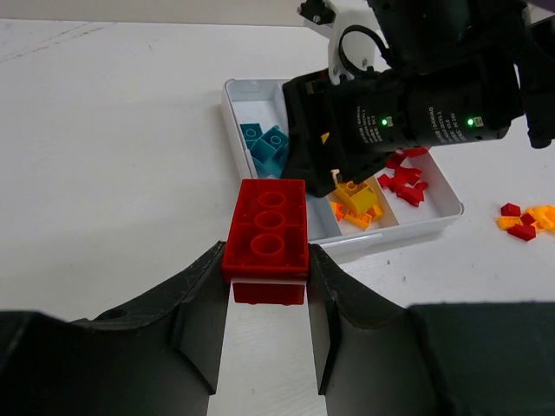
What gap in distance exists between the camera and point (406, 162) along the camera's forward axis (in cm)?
50.6

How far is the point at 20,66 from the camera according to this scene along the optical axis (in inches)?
17.91

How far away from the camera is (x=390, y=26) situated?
7.49 inches

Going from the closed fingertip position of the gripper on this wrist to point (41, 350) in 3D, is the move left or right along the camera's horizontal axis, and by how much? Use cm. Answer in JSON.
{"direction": "left", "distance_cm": 2.1}

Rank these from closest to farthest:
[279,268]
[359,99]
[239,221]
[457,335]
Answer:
[457,335] < [279,268] < [239,221] < [359,99]

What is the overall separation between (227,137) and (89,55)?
245mm

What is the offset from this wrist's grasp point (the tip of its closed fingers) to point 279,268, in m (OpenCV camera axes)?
(0.006, 0.003, -0.032)

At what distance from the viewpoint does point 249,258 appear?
0.12 m

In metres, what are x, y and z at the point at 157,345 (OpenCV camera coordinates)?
(-0.023, 0.025, 0.063)

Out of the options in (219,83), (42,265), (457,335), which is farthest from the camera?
(219,83)

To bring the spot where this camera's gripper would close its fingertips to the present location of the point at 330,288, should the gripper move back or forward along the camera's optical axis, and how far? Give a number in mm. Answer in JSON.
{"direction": "back", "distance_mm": 57}

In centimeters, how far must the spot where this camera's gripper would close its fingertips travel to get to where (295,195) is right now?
2.8

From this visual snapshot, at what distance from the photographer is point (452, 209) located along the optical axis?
0.45m

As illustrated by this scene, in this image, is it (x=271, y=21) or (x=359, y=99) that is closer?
(x=359, y=99)

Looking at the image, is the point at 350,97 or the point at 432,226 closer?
the point at 350,97

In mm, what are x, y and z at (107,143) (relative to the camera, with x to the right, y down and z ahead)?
(-216, -87, 422)

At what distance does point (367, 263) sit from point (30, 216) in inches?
14.95

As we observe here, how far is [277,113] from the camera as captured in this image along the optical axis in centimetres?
50.3

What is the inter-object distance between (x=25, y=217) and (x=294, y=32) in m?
0.53

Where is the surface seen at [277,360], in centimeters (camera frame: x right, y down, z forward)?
(-0.3, 14.7, 33.6)

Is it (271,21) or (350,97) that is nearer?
(350,97)

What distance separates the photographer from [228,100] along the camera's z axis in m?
0.45

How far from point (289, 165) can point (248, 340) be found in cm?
17.9

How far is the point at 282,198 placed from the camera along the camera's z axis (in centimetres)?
15.3

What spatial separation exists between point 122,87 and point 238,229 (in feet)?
1.44

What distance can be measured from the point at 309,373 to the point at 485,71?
0.29m

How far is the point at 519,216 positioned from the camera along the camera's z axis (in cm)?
50.0
